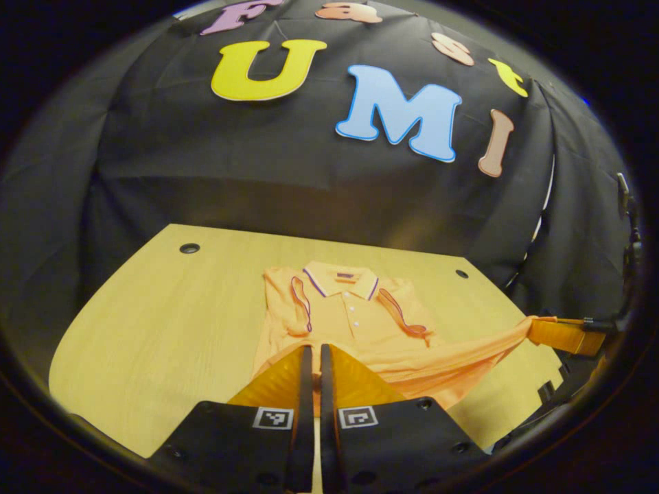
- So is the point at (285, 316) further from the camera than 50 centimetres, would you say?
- No
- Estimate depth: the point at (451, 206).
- Roughly 72.9 centimetres from the viewpoint.
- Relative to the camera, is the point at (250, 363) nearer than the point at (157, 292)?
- Yes
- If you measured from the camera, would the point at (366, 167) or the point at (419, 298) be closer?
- The point at (419, 298) is nearer the lens.
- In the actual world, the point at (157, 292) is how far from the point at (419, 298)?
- 62.6 centimetres
